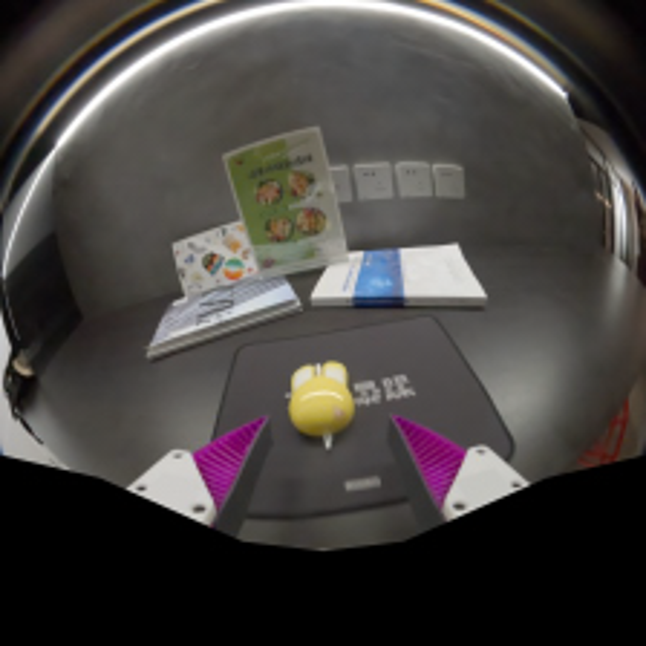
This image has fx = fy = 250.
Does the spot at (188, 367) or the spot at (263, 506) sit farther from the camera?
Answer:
The spot at (188, 367), by depth.
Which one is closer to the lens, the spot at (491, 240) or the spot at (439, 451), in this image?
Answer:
Looks like the spot at (439, 451).
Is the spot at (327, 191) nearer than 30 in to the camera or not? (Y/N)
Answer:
Y.
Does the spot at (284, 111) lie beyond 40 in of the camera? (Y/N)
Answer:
N.
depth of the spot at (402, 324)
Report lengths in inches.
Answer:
14.0 in from the camera.
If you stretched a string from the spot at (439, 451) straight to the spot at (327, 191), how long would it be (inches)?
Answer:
It's about 19.9 in.
